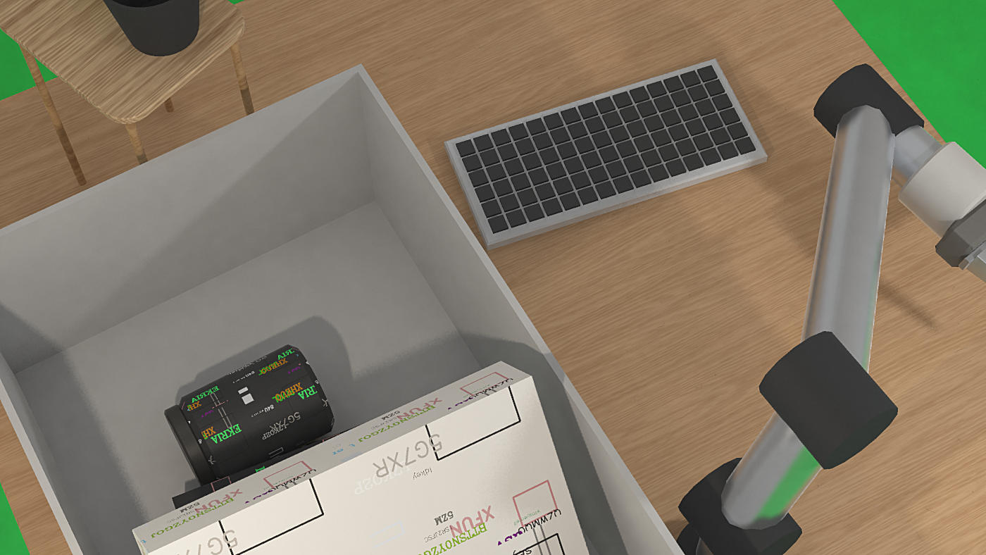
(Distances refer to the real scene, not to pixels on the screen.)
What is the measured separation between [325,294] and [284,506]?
420 millimetres

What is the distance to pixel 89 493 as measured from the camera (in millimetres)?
1489

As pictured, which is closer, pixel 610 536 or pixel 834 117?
pixel 610 536

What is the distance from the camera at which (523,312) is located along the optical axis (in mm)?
1331

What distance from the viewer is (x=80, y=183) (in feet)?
5.407

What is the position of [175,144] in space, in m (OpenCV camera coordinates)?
(-0.325, -0.137, 1.676)

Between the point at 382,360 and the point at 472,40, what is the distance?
388 mm

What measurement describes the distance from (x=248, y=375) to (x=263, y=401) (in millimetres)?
30

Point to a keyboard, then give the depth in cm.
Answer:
(603,153), 164.6 cm

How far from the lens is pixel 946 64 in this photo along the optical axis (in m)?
2.635

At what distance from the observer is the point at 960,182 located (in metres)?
1.460

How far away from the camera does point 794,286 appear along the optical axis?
159.1 cm

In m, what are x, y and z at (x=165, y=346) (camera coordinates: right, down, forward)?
(-0.313, 0.066, 1.560)

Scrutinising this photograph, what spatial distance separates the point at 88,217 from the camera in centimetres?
141.1

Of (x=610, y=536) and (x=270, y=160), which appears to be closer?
(x=610, y=536)

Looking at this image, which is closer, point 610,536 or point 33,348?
point 610,536

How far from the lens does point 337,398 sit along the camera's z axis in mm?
1533

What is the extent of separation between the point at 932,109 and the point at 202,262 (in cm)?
144.1
